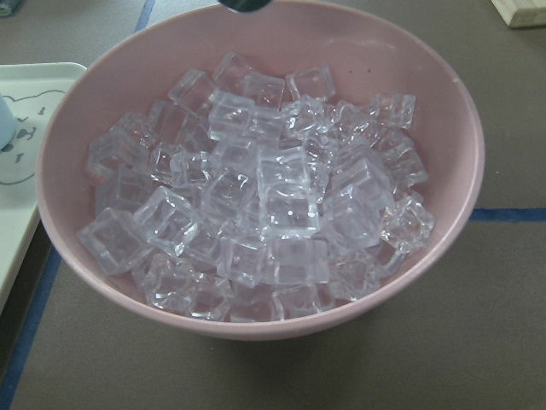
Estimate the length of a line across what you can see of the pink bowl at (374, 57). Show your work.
Real size ≈ 19.3 cm
Opposite edges: (38, 190), (483, 152)
Apparent size = sqrt((483 - 38)^2 + (190 - 152)^2) = 447 px
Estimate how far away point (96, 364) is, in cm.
22.0
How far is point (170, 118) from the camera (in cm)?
23.7
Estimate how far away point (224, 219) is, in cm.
19.5
